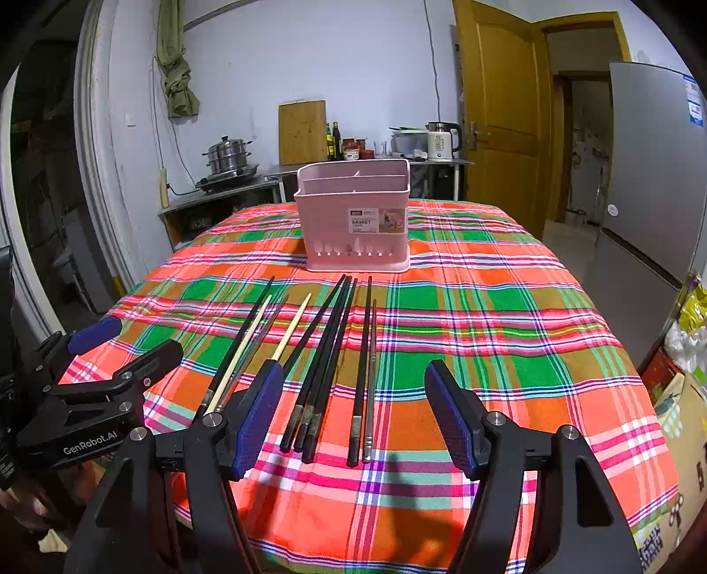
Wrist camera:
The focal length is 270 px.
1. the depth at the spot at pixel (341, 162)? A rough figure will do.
The spot at pixel (341, 162) sits about 380 mm away.
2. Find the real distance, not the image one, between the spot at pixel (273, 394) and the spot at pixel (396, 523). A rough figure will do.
111 mm or so.
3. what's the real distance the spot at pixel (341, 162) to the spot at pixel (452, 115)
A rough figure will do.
That's roughly 1803 mm.
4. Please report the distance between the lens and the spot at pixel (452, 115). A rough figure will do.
About 1574 mm.
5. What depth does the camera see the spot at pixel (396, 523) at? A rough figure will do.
About 116 mm.
